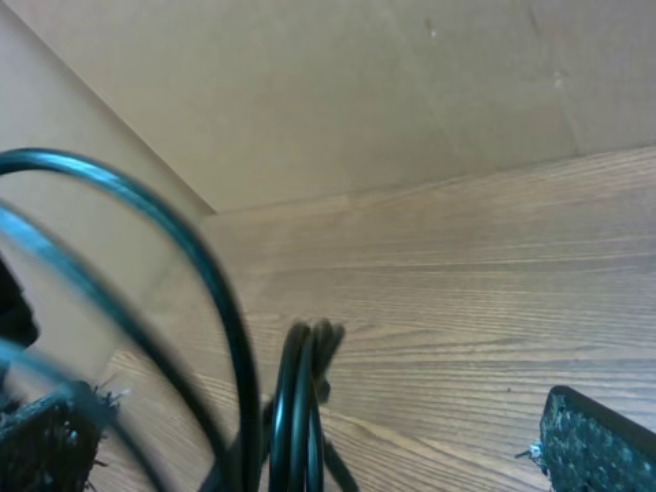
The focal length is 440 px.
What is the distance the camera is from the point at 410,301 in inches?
22.18

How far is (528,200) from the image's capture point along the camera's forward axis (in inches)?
21.72

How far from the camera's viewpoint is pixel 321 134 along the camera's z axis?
0.701 metres

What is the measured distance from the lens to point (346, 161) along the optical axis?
73.2cm

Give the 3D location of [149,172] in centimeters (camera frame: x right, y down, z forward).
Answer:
(-43.2, -17.7, 107.1)

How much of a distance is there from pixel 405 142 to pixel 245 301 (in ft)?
1.264

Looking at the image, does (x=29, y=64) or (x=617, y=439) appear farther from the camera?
(x=29, y=64)

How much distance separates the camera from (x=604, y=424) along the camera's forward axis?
2.92 inches

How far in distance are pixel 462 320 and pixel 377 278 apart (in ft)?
0.502

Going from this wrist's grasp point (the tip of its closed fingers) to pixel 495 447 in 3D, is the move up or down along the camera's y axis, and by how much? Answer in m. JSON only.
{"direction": "down", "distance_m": 0.147}

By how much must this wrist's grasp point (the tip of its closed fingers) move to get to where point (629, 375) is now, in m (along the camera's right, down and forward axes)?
(0.255, 0.075, 0.277)

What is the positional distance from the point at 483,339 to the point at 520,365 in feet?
0.161

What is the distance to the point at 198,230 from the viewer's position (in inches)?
43.07

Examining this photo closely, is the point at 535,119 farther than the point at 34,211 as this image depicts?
No

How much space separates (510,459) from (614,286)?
0.193 metres

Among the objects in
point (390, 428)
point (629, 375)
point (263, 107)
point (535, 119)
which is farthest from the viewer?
point (263, 107)

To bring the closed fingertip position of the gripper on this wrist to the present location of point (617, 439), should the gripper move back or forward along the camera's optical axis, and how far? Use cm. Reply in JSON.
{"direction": "back", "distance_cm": 2.4}

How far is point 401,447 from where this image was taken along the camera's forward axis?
451mm

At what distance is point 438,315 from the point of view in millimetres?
526

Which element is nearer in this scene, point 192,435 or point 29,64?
point 192,435

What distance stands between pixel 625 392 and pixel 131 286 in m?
0.972

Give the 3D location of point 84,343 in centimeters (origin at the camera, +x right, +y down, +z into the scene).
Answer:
(-52.1, 20.9, 94.3)

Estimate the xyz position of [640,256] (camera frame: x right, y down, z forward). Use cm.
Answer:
(30.4, 1.0, 42.7)

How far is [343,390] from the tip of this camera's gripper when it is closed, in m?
0.466

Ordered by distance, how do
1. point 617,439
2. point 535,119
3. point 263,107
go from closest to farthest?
1. point 617,439
2. point 535,119
3. point 263,107

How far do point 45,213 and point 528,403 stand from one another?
37.57 inches

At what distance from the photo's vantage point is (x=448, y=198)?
2.095ft
